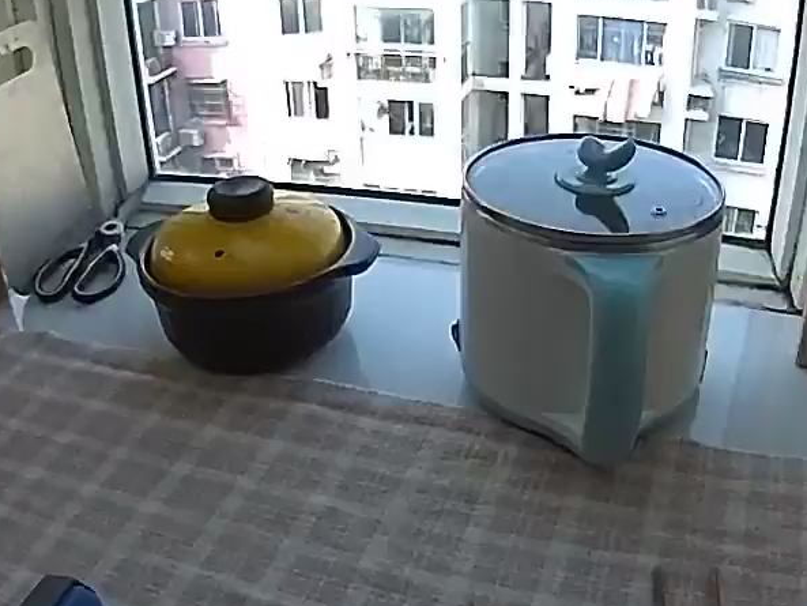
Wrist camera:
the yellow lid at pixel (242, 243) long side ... 14 centimeters
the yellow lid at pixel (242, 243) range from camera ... 57 centimeters
